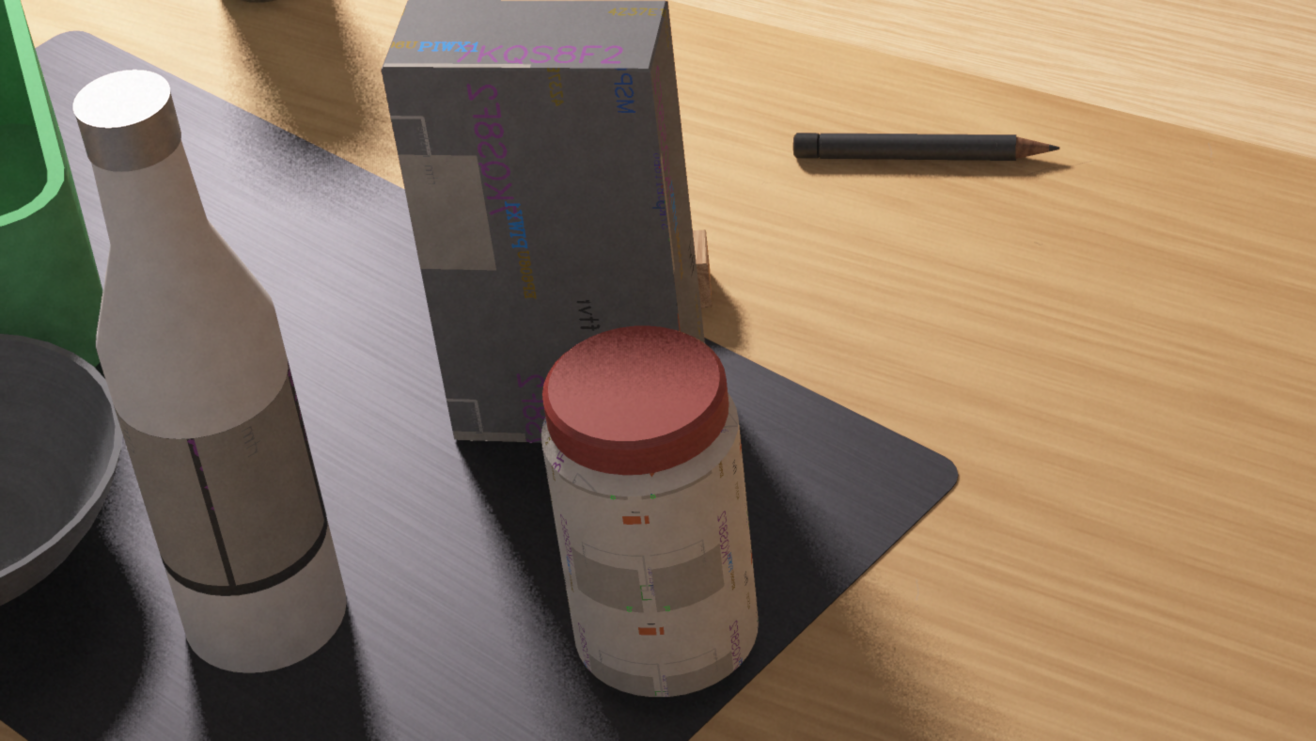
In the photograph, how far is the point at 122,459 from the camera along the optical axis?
1.02 metres

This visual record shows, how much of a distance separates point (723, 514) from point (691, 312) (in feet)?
0.48

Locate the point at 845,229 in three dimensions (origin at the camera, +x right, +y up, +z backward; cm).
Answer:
(7.9, 5.9, -109.2)

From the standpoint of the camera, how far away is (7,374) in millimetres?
1021

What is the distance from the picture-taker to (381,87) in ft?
3.94

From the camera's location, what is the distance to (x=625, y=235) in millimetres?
932

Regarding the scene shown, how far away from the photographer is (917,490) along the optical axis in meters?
0.97

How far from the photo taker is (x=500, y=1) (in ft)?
3.03

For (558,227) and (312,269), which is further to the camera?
(312,269)

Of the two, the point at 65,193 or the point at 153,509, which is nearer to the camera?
the point at 153,509

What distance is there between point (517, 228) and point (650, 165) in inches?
2.35

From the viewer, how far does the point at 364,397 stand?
1.04 metres

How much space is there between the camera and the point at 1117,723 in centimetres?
87.9

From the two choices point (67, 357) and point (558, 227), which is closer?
point (558, 227)

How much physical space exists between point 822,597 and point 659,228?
145 mm

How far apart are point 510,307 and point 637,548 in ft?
0.49

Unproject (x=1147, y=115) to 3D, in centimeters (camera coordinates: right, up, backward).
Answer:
(40.1, 20.9, -212.9)
